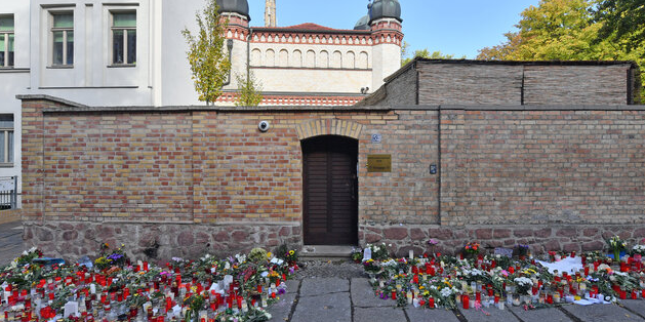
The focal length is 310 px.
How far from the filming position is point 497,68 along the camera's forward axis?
248 inches

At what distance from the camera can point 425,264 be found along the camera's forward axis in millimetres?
5541

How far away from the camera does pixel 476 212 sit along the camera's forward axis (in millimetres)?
5917

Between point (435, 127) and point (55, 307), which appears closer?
point (55, 307)

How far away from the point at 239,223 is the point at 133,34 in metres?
9.42

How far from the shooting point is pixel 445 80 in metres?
6.31

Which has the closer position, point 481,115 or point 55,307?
point 55,307

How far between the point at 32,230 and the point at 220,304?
14.8 feet

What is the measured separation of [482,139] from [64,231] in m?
8.18

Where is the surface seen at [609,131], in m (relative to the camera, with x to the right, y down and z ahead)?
(5.40, -0.55, 5.80)

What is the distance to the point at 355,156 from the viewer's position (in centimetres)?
642

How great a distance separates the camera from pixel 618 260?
5629 mm

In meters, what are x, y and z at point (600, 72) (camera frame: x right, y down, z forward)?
(5.61, -1.79, 6.22)

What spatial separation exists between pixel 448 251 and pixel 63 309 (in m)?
6.11

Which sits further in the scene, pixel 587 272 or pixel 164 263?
pixel 164 263

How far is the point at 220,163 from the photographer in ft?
19.8

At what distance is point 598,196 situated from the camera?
19.2ft

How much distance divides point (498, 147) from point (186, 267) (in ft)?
20.3

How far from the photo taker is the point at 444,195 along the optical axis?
5.87 meters

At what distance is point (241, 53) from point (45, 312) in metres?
19.8

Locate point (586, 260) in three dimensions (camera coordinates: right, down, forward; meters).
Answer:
(4.72, 1.79, 5.55)
